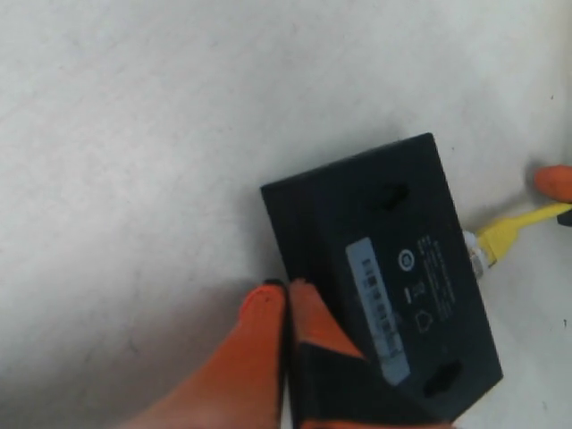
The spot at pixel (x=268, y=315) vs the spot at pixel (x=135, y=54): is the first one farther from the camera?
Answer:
no
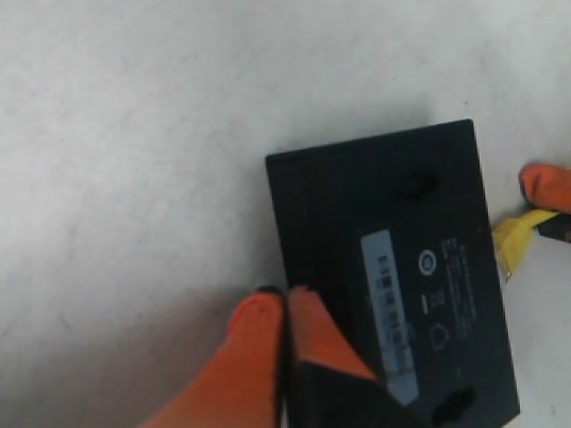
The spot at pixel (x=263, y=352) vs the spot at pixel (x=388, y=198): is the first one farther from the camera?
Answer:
no
